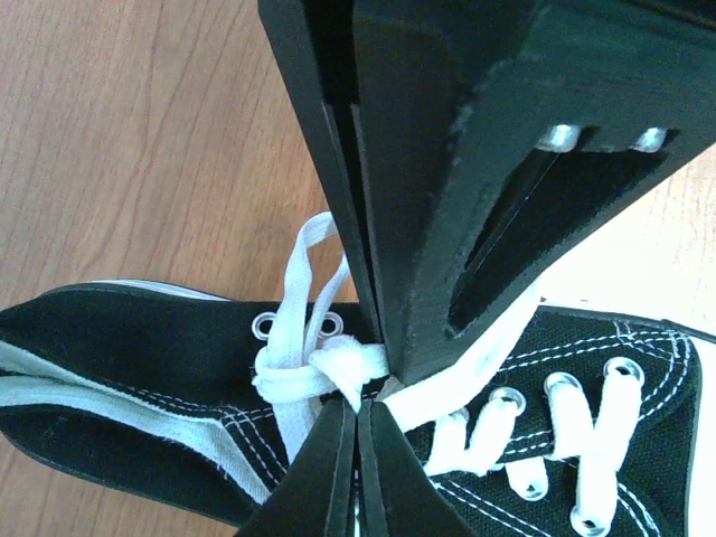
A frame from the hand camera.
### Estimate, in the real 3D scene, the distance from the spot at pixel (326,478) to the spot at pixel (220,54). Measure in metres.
That's roughly 0.185m.

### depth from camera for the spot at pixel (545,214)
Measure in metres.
It's roughly 0.080m from the lens.

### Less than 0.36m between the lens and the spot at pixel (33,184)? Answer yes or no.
yes

